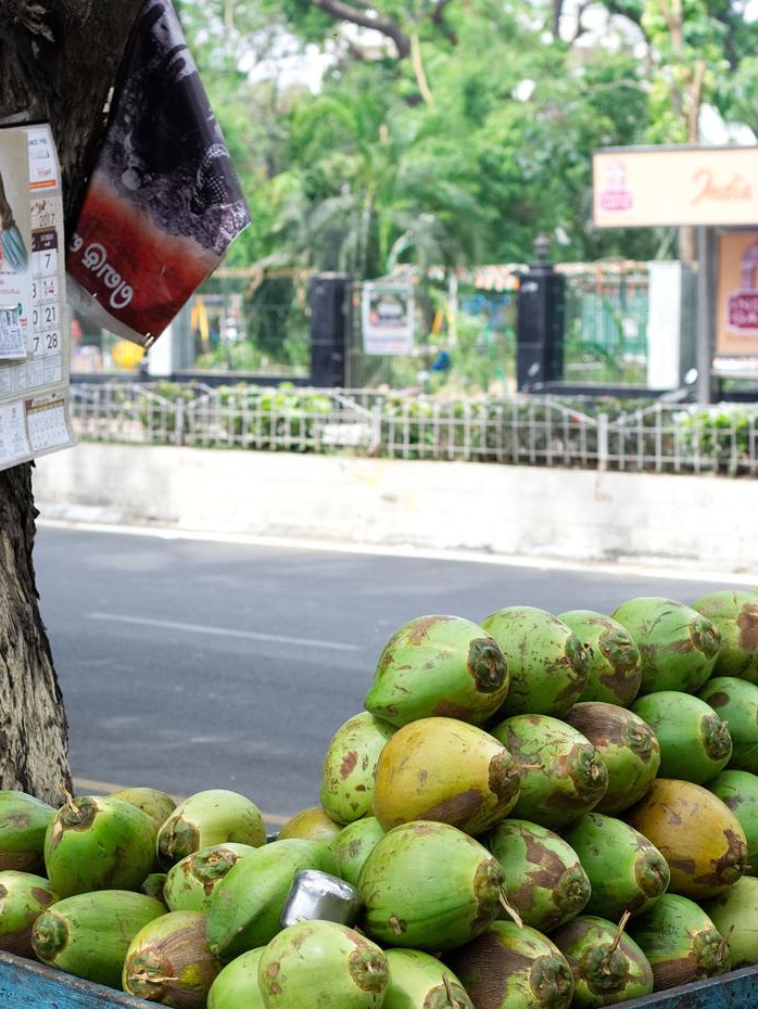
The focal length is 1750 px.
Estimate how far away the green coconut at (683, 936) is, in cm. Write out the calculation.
Endpoints: (664, 894), (701, 980)
Actual size ≈ 16.4 cm
Apparent size = √((701 - 664)² + (980 - 894)²) = 94 px
Distance from the camera = focal length × actual size / apparent size = 1750 × 16.4 / 94 = 305.3 cm
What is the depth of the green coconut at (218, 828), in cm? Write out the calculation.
Endpoints: (156, 841), (262, 815)
Actual size ≈ 20.3 cm
Apparent size = √((262 - 156)² + (841 - 815)²) = 109 px
Distance from the camera = focal length × actual size / apparent size = 1750 × 20.3 / 109 = 325.9 cm
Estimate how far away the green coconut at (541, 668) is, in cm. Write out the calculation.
Endpoints: (535, 608), (535, 714)
Actual size ≈ 19.6 cm
Apparent size = 714 - 608 = 106 px
Distance from the camera = focal length × actual size / apparent size = 1750 × 19.6 / 106 = 323.6 cm
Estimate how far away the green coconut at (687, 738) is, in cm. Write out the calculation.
Endpoints: (636, 700), (723, 769)
Actual size ≈ 21.2 cm
Apparent size = √((723 - 636)² + (769 - 700)²) = 111 px
Distance from the camera = focal length × actual size / apparent size = 1750 × 21.2 / 111 = 334.2 cm
